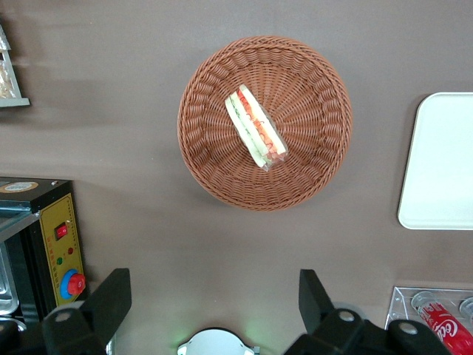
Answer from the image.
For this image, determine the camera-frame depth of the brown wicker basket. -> around 505 millimetres
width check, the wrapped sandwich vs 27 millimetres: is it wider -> yes
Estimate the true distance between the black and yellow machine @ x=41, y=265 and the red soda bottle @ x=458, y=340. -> around 752 millimetres
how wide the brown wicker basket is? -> around 289 millimetres
